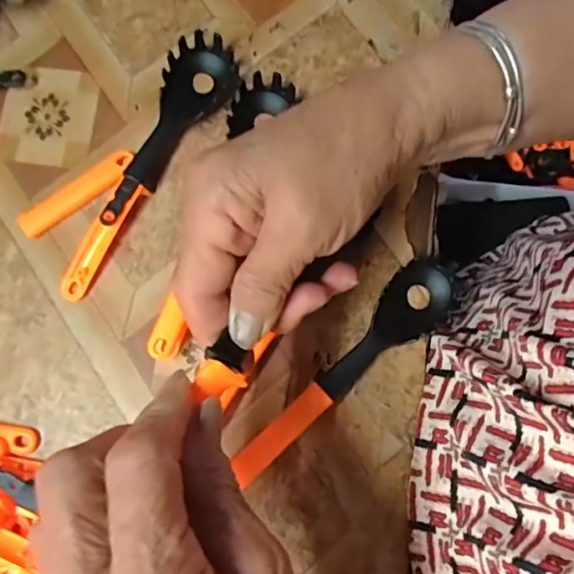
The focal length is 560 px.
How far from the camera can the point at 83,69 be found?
1.132 ft

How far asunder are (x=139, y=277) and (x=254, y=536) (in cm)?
18.2

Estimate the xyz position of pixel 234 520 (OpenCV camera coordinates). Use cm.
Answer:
(-1.7, 7.6, 18.2)

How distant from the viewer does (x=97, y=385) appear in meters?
0.31

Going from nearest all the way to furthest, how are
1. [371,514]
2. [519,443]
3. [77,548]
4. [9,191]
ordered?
1. [77,548]
2. [519,443]
3. [371,514]
4. [9,191]

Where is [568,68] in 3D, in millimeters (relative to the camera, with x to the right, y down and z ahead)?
(125, -97, 250)

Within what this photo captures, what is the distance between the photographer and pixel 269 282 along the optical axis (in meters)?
0.22

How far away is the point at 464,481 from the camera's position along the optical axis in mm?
271

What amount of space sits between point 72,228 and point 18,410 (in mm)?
107

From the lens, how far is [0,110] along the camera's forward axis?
0.34 m

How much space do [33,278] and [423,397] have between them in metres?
0.23

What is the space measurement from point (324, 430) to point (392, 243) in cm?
11.4

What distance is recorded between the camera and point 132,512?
15.9 centimetres

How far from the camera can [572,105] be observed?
263mm

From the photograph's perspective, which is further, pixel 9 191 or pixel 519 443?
pixel 9 191

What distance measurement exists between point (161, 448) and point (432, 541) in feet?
0.57

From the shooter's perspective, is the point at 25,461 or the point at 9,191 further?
the point at 9,191

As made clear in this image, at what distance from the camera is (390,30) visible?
0.35 meters

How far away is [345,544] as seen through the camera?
11.46 inches

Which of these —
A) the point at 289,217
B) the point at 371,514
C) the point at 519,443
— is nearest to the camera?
the point at 289,217

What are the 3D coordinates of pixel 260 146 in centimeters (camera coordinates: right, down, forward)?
(-1.0, -5.2, 20.7)

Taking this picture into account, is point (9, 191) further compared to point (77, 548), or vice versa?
point (9, 191)

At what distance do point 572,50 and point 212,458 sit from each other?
0.23m
